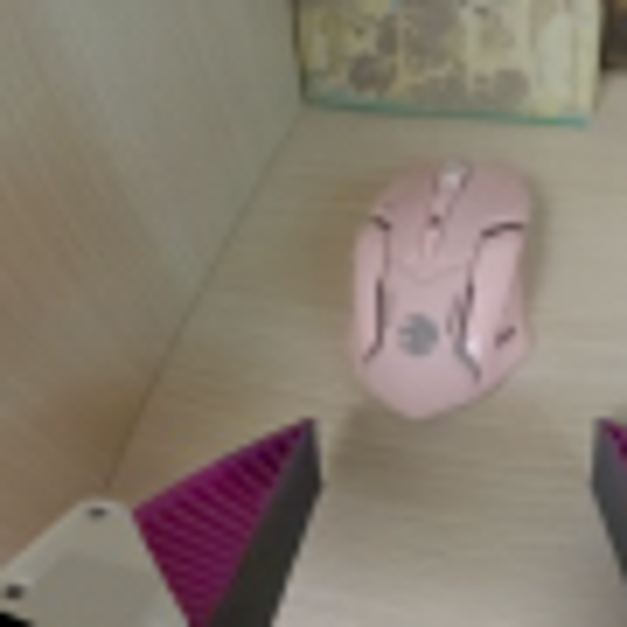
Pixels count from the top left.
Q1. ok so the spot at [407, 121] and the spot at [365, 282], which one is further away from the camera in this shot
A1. The spot at [407, 121].

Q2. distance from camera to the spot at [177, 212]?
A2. Approx. 263 millimeters.

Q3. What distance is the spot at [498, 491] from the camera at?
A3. Approx. 194 millimeters.

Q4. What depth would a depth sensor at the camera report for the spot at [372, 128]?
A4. Approx. 327 millimeters.

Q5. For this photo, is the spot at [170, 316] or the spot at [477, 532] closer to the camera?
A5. The spot at [477, 532].

